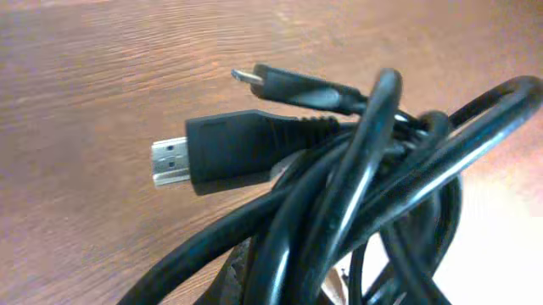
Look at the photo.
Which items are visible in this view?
The view contains a bundle of black cable, two black connectors with metal ends, and a brown wood-grain surface.
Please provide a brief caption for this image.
Bundled black cable over a wooden surface
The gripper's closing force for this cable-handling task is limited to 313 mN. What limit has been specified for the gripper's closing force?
313 mN
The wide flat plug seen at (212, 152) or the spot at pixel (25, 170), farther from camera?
The spot at pixel (25, 170).
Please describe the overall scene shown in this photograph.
A bundle of glossy black cable is seen close up above a brown wood-grain surface. A black connector with a flat metal end and a slimmer black connector with a thin metal tip project from the bundle. The lower right of the view is very bright and washed out.
